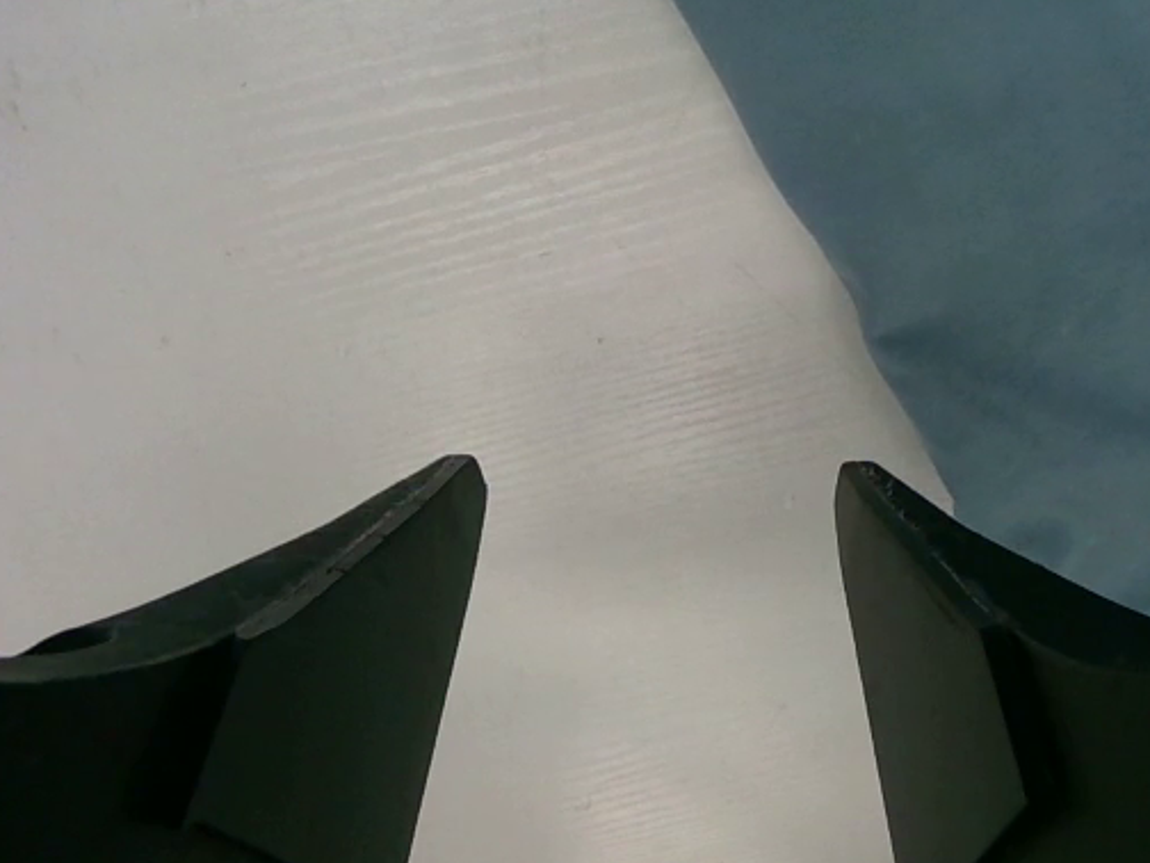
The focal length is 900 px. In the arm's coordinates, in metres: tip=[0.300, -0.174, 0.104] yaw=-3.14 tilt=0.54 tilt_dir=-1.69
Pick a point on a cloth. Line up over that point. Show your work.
Cloth: at (1078, 83)
Spot straight below the gripper: (646, 325)
Offset right in the image: about 0.102 m
Offset up in the image: about 0.061 m
Image right, in the arm's axes = (cos(yaw), sin(yaw)) = (cos(-3.14), sin(-3.14)) = (-1.000, -0.002)
Image up, in the arm's axes = (-sin(yaw), cos(yaw)) = (0.002, -1.000)
Move = offset right * image right + offset up * image up = 0.102 * (-1.000, -0.002) + 0.061 * (0.002, -1.000) = (-0.102, -0.061) m
New position = tip + move = (0.300, -0.174) + (-0.102, -0.061) = (0.198, -0.235) m
Length of the move = sqrt((-0.102)^2 + (-0.061)^2) = 0.119 m
Lined up before the move (within 0.02 m)? 0.119 >= 0.02, so no
